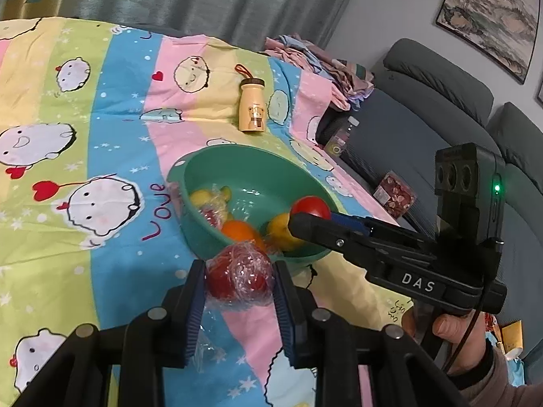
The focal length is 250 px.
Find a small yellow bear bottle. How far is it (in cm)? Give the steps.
Position in the image: (253, 106)
Edges: (239, 98), (264, 98)
Size in pixels = 264 − 239 = 25 px
Physical size ≈ 6.2 cm
Distance = focal length × physical size ÷ size in pixels = 250 × 6.2 ÷ 25 = 62.0 cm
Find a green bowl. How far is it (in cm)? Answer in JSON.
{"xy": [202, 160], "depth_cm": 31.9}
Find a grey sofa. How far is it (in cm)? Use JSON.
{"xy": [442, 104], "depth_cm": 69.9}
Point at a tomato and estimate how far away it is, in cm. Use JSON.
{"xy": [308, 206], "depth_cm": 17.6}
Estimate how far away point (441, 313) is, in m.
0.126
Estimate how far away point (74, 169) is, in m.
0.298
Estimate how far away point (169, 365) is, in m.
0.065
